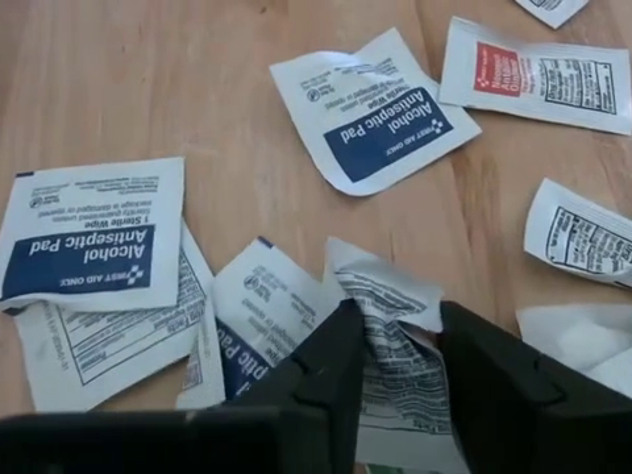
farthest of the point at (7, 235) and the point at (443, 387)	the point at (7, 235)
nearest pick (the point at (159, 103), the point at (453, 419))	the point at (453, 419)
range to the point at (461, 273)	115 mm
